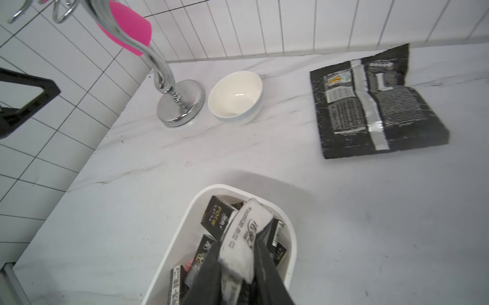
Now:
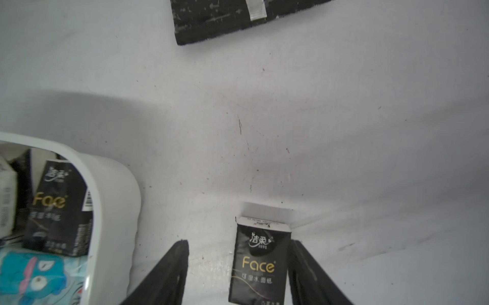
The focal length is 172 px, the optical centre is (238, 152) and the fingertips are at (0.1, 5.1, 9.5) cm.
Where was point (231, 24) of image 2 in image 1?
[362, 150]
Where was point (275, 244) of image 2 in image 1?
out of view
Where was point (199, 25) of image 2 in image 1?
[339, 149]
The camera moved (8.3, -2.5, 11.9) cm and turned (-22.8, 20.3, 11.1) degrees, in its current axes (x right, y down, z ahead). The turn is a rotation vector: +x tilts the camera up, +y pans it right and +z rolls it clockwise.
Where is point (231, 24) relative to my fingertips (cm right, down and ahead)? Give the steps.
Same point in image 1: (362, 150)
Lens distortion: small
With the camera's turn undone = (362, 150) rotated by (22.8, -20.3, -11.1) degrees = (284, 66)
Parallax in x = 284 − 231 = 53 px
Pixels from centre = 284 − 238 = 46 px
Depth = (focal length × move right − pixels from centre × move ahead) / parallax = (172 × 8.3 − 46 × 11.9) / 53 = (1427.6 − 547.4) / 53 = 880.2 / 53 = 16.6 cm
Right of the camera ≈ -0.7 cm
Down from the camera ≈ -11.6 cm
Offset = (right, down, depth) − fingertips = (-0.7, -11.6, 16.6) − (0.1, 5.1, 9.5) = (-0.8, -16.7, 7.1) cm
Is that point where the fingertips would close? no
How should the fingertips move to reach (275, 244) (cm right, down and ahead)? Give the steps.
Same point in image 1: out of view, so can't triangulate
Depth by eye ≈ 14.0 cm
Right of the camera ≈ 3.0 cm
Down from the camera ≈ 7.0 cm
Offset = (right, down, depth) − fingertips = (3.0, 7.0, 14.0) − (0.1, 5.1, 9.5) = (2.9, 1.9, 4.5) cm
Is that point where the fingertips would close? no
